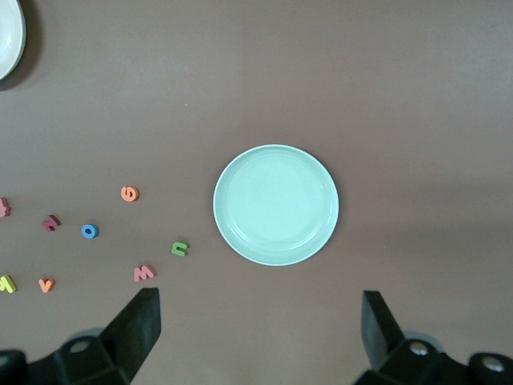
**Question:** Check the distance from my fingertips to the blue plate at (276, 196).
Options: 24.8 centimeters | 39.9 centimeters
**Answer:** 39.9 centimeters

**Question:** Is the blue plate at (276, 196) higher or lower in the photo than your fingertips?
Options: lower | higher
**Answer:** higher

